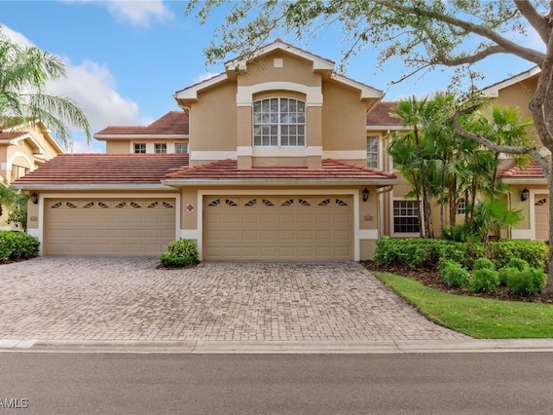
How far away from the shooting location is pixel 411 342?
19.9ft

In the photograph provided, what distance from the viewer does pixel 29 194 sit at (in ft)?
49.1

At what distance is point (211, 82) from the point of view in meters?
14.6

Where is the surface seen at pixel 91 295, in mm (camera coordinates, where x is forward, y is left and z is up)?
(8901, 4371, -2076)

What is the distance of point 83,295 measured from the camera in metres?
8.90

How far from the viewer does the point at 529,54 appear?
876 cm

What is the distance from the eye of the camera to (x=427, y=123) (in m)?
12.4

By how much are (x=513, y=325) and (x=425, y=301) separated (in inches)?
69.4

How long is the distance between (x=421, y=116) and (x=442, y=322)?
791 cm

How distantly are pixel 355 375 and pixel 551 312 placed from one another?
482 cm

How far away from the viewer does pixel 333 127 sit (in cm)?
1501

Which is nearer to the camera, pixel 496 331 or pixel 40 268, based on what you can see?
pixel 496 331

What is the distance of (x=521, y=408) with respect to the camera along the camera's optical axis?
13.2 feet

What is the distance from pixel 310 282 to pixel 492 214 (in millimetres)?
6109

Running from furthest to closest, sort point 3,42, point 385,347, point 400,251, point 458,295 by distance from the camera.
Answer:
point 3,42 > point 400,251 > point 458,295 > point 385,347

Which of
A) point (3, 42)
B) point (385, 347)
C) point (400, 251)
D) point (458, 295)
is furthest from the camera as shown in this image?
point (3, 42)

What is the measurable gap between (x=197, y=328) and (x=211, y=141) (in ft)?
31.5

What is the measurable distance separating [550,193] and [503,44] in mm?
3577

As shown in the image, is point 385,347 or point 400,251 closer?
point 385,347

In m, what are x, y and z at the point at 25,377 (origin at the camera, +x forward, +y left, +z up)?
(4.75, 3.16, -2.14)

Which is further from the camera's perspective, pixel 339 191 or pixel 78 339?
pixel 339 191

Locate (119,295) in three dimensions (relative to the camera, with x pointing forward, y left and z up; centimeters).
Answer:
(891, 371, -208)

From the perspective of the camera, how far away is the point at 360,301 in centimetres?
843
